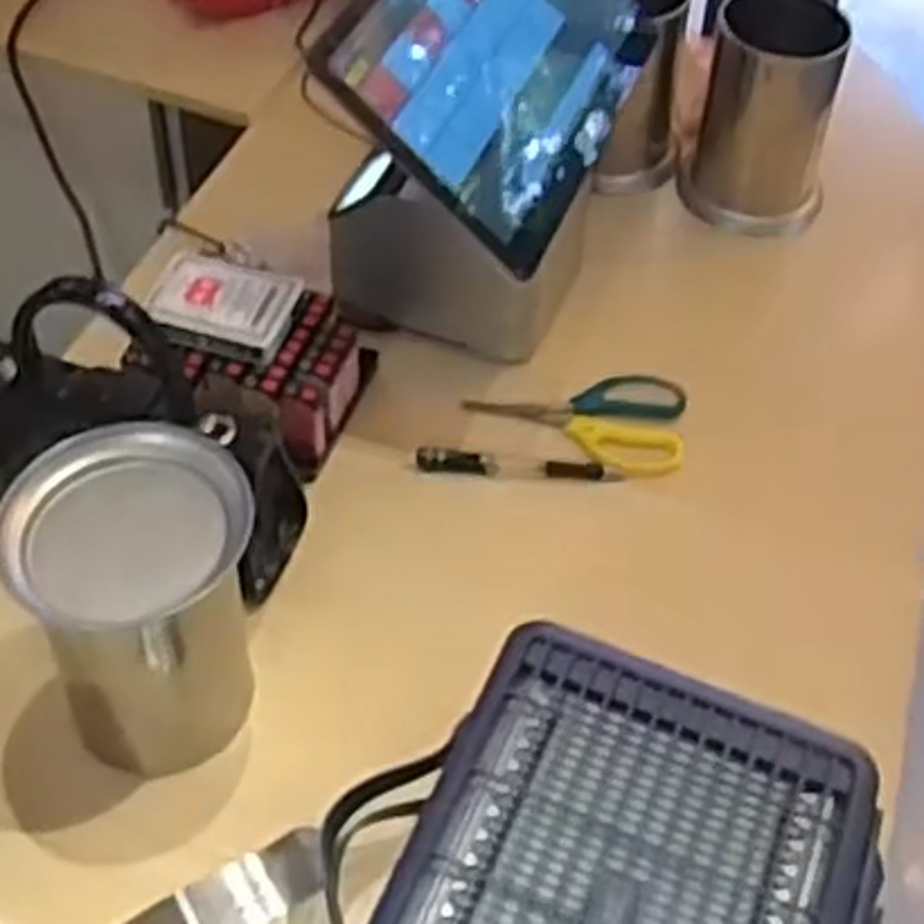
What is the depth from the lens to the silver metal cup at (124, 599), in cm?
69.2
